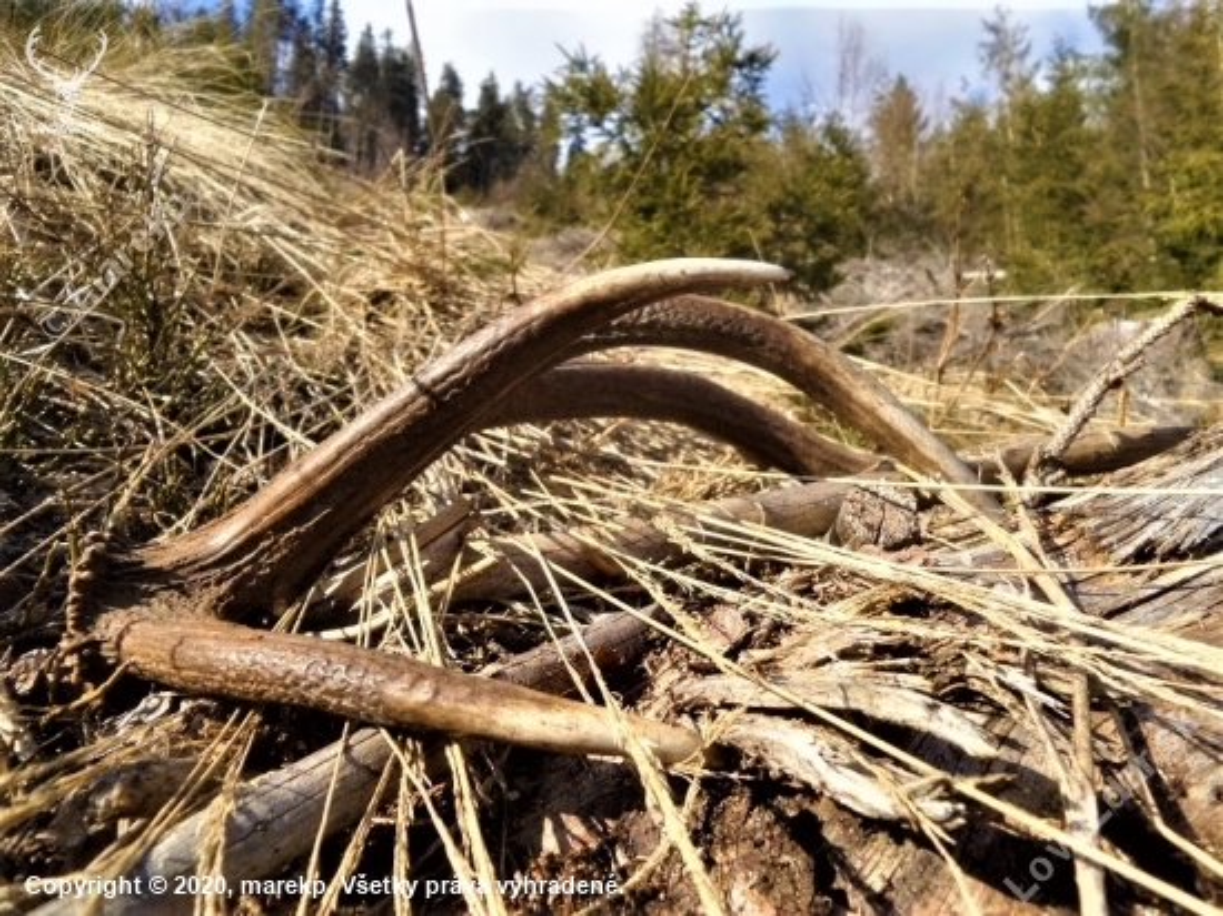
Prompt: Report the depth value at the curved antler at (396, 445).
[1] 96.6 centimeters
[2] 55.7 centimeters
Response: 2

